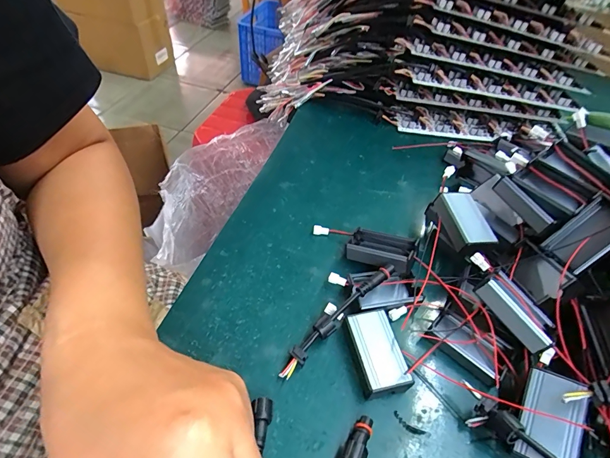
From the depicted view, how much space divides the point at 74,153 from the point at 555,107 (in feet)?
1.64

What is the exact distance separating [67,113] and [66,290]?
126mm

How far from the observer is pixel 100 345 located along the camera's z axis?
0.17 metres

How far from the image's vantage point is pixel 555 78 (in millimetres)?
422

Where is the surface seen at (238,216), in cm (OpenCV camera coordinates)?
(-5.9, -1.1, 31.9)

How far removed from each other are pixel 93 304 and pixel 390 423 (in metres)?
0.18

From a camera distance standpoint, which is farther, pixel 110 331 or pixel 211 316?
pixel 211 316

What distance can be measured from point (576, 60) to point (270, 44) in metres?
1.68

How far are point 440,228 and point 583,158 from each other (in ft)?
0.41

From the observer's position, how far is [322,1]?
18.21 inches

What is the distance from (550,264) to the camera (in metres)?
0.27

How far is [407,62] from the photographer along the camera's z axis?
42.4cm

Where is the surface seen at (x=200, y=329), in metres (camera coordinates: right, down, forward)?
(-0.072, 0.069, 0.246)

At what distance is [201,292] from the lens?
0.875 ft

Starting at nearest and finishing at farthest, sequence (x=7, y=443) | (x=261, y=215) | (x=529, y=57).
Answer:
1. (x=7, y=443)
2. (x=261, y=215)
3. (x=529, y=57)

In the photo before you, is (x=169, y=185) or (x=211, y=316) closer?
(x=211, y=316)

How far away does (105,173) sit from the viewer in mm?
279

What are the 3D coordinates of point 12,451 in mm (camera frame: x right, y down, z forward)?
(-171, 130, 208)

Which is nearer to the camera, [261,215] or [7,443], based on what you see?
[7,443]

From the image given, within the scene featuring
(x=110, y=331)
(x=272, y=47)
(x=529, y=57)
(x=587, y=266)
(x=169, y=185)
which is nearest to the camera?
(x=110, y=331)

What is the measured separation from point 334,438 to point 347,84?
0.41 meters

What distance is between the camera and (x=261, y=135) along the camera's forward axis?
0.62m

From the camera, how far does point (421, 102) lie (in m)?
0.44
